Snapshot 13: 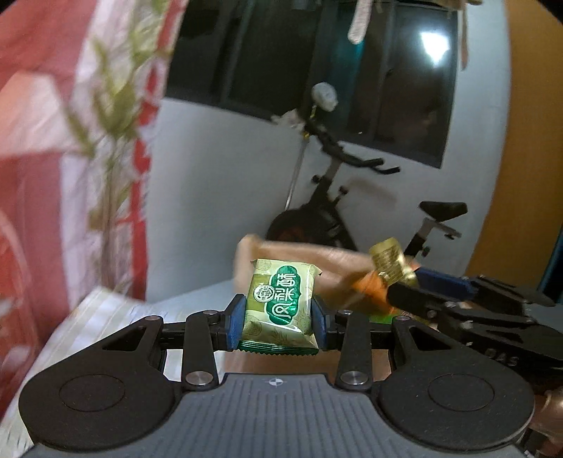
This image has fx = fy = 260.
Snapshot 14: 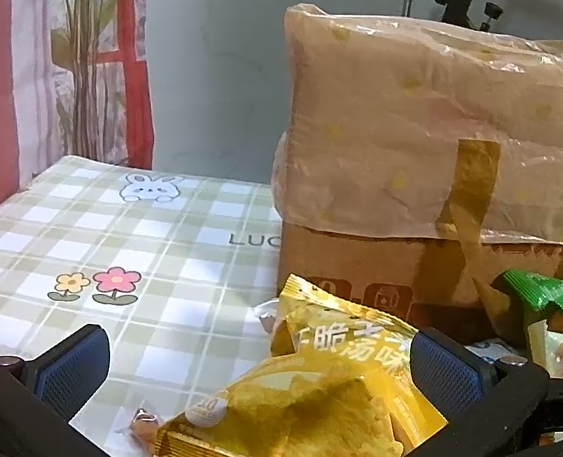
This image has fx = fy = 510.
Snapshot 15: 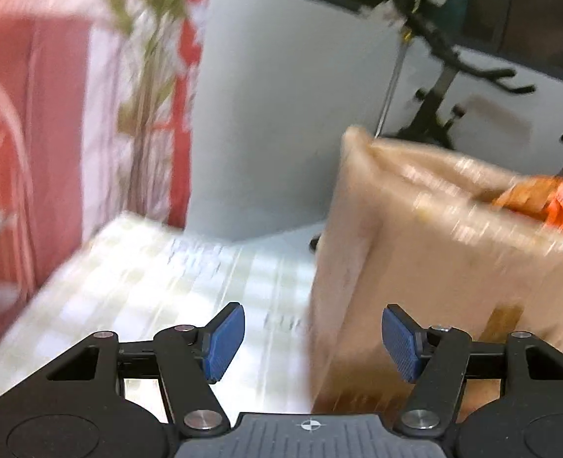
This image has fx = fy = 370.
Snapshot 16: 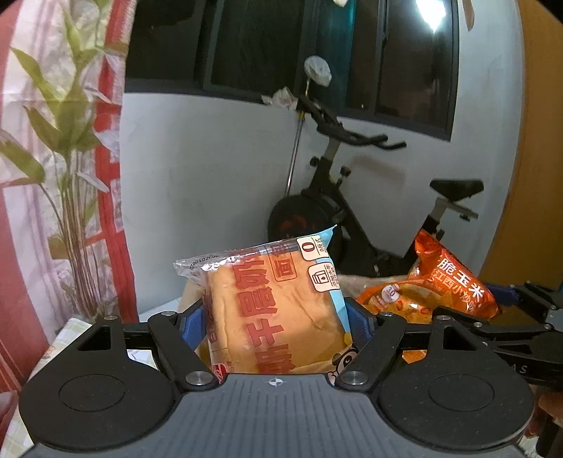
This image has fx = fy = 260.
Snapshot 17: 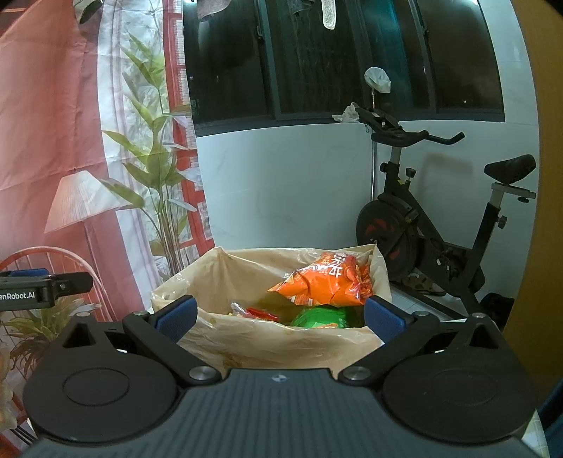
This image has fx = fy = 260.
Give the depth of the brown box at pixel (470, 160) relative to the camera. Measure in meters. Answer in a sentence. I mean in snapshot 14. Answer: Seen from the camera, the brown box at pixel (470, 160) lies at a depth of 0.30 meters.
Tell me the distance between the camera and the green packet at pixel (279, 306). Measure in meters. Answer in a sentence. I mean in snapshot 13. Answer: The range from the camera to the green packet at pixel (279, 306) is 0.14 meters.
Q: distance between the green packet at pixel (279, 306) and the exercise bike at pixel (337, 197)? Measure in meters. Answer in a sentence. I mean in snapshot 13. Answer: In the real scene, the green packet at pixel (279, 306) and the exercise bike at pixel (337, 197) are separated by 1.24 meters, point to point.
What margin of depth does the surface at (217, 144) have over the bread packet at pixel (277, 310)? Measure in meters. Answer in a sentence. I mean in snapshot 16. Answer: The depth of the surface at (217, 144) exceeds that of the bread packet at pixel (277, 310) by 1.01 meters.
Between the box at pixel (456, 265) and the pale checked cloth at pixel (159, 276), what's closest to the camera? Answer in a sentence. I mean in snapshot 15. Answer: Between the box at pixel (456, 265) and the pale checked cloth at pixel (159, 276), the lens is nearest to the box.
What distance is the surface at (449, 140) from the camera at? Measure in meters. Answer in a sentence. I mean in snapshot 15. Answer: From where the picture was taken, the surface at (449, 140) is about 1.22 meters away.
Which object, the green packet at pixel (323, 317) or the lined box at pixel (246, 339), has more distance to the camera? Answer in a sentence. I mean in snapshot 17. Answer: Depth comparison of the green packet at pixel (323, 317) and the lined box at pixel (246, 339): the farther is the green packet.
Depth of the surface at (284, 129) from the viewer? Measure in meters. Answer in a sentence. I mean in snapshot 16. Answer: Measured from the camera, the surface at (284, 129) is 1.43 meters away.
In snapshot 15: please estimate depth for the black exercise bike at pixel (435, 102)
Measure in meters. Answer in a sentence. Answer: The image puts the black exercise bike at pixel (435, 102) at a depth of 1.22 meters.
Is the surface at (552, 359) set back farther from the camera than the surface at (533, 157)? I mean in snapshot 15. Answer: no
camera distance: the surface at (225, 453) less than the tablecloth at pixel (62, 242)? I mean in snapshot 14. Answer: yes
